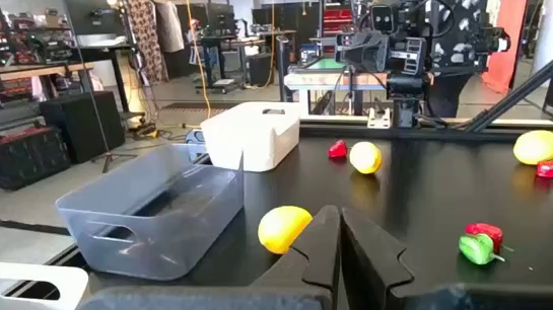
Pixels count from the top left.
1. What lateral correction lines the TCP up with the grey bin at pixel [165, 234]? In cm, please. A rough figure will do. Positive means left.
15
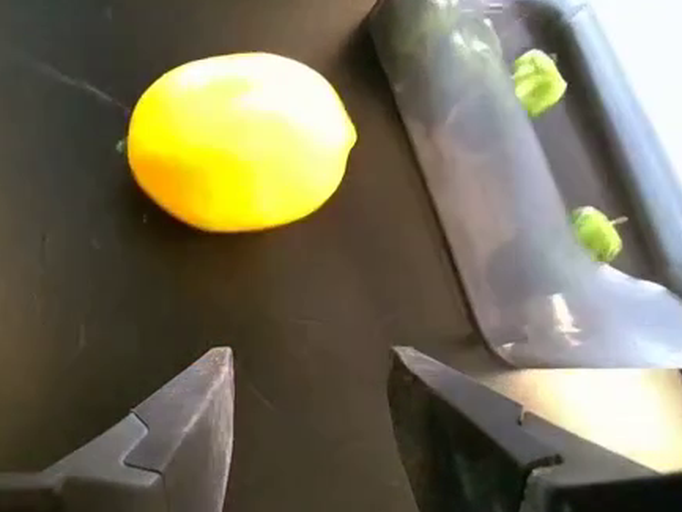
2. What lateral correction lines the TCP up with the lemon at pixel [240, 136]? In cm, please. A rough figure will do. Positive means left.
2
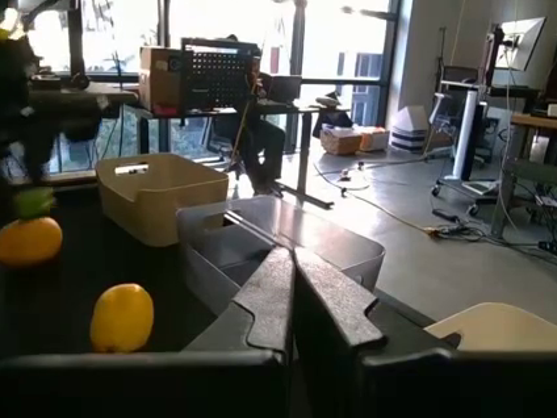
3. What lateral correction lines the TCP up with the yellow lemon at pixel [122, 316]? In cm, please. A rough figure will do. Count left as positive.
12
